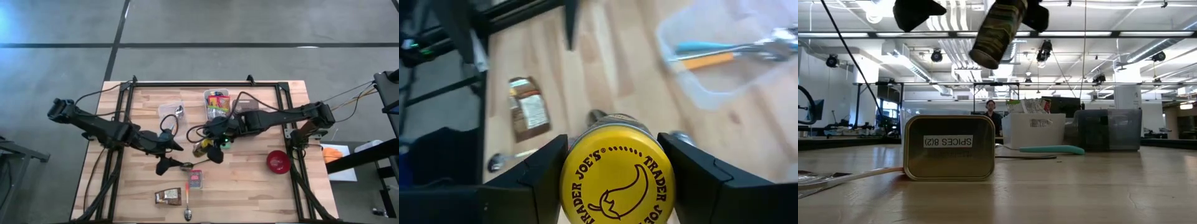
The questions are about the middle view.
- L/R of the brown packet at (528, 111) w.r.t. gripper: left
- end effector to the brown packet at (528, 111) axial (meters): 0.269
